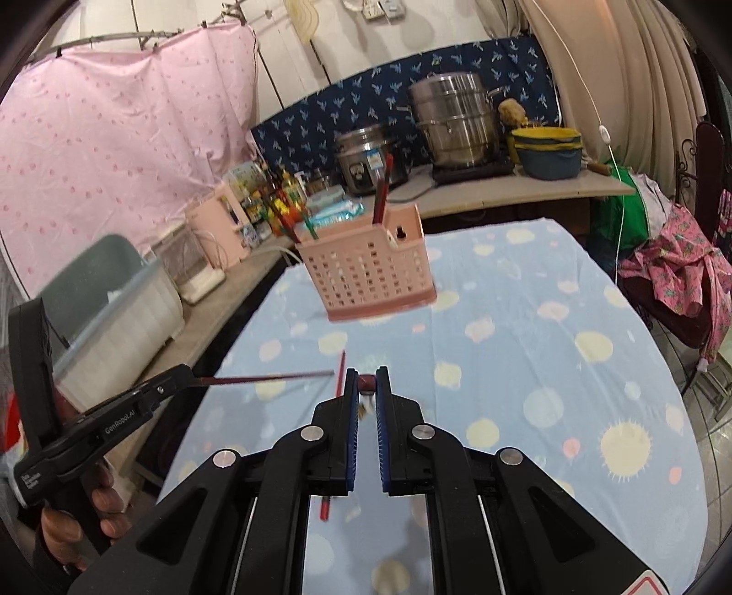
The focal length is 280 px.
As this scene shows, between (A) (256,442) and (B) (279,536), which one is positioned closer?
(B) (279,536)

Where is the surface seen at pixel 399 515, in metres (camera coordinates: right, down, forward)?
(0.029, 0.189, 0.207)

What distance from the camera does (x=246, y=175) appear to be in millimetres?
1173

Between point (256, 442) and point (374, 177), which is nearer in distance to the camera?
point (256, 442)

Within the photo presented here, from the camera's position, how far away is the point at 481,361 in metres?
0.314

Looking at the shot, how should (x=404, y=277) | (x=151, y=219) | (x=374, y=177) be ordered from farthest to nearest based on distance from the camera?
1. (x=374, y=177)
2. (x=151, y=219)
3. (x=404, y=277)

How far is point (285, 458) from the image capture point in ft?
0.207

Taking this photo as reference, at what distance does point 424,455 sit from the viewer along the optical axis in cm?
6.9

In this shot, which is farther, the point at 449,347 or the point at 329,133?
the point at 329,133

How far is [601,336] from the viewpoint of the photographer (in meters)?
0.264

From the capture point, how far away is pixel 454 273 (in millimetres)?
477

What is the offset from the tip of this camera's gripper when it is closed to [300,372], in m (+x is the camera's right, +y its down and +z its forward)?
(-0.101, 0.059, 0.273)

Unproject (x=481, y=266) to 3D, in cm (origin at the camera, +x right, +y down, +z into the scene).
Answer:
(19.8, -7.3, 46.8)

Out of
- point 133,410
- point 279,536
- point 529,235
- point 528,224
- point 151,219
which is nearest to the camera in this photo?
point 279,536

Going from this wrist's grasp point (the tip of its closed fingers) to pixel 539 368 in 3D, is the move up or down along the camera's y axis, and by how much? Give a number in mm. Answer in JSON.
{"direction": "down", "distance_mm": 32}

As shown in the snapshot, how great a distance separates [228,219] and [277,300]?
40.5 centimetres

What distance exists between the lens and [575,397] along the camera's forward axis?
22.7 cm

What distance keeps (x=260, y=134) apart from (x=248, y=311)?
1.073 m

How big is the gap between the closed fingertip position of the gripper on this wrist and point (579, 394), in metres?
0.249

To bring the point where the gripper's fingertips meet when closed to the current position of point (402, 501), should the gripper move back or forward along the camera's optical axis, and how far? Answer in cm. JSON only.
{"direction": "forward", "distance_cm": 8.8}

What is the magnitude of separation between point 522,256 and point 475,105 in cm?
57.3

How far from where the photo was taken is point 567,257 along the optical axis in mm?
406

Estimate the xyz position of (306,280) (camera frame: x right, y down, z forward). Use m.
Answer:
(-0.138, -0.060, 0.628)

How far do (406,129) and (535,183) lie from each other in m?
0.661

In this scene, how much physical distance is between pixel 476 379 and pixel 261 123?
4.793 ft

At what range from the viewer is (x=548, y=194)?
0.587 m

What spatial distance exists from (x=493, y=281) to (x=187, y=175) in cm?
108.3
